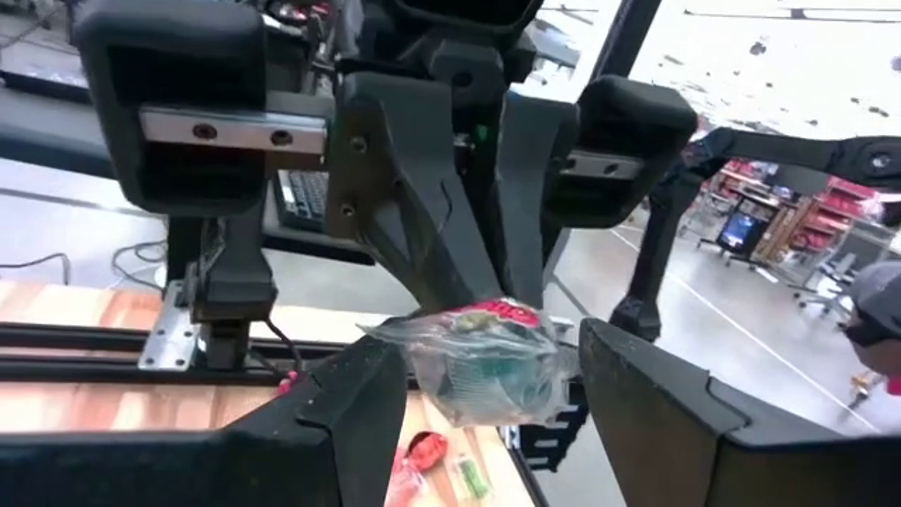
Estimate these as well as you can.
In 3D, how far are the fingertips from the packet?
1.9 centimeters.
